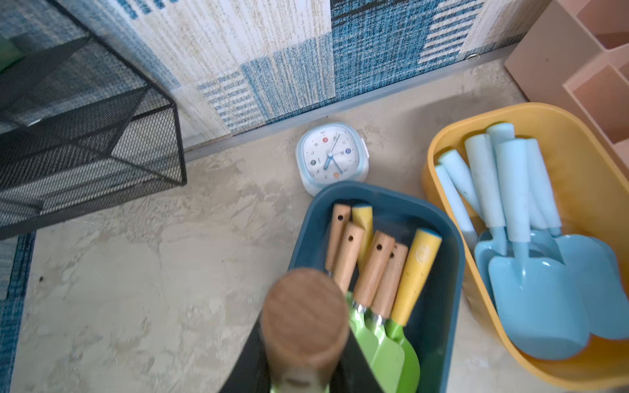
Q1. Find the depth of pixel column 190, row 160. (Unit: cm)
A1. 38.1

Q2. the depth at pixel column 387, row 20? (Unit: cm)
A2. 28.6

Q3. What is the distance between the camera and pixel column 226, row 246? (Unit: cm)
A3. 33.1

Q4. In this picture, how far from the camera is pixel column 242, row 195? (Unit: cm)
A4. 34.4

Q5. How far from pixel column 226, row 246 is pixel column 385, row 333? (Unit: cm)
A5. 23.6

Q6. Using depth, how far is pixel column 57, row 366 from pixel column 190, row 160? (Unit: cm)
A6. 34.3

